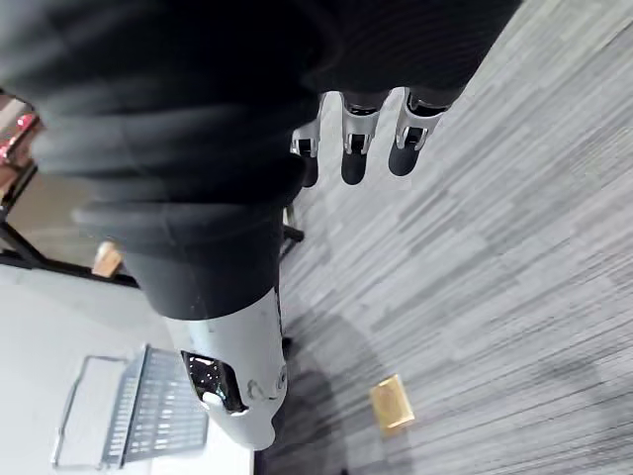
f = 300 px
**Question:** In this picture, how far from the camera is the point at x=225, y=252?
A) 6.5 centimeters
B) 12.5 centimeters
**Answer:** A

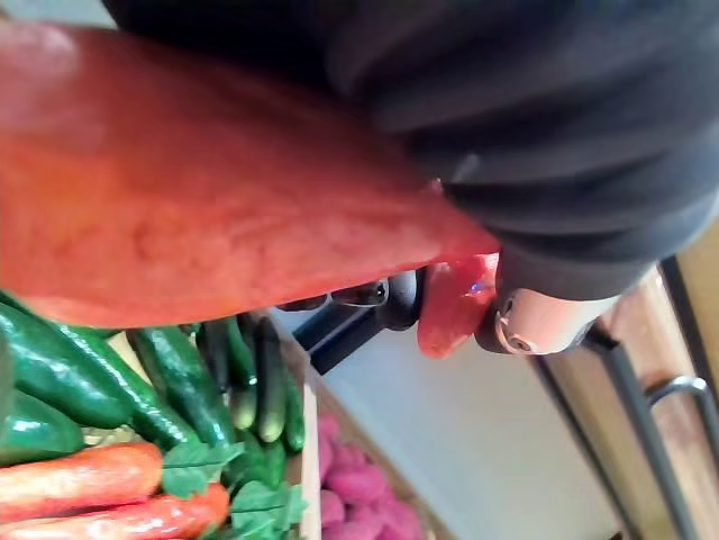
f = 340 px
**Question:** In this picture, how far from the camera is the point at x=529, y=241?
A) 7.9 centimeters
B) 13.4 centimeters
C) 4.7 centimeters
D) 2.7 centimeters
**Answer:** A

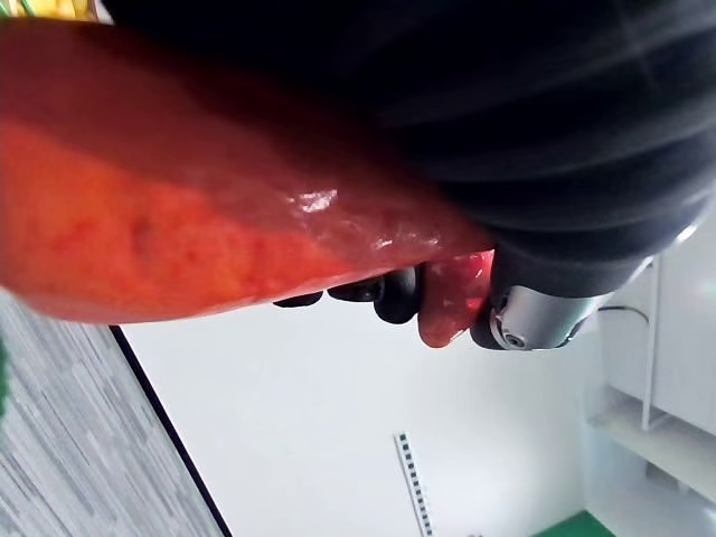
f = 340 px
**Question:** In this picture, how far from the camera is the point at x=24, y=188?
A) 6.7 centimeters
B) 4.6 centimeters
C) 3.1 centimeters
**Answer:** A

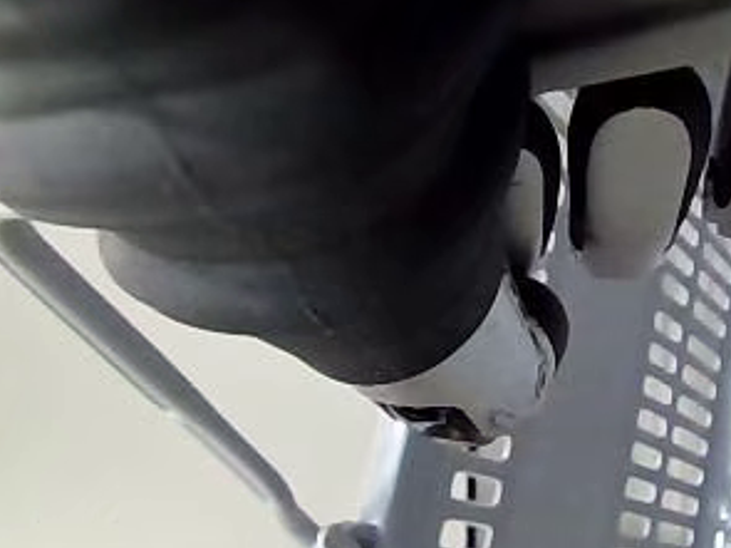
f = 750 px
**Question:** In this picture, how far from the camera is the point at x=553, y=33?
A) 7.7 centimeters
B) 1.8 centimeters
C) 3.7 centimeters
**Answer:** A

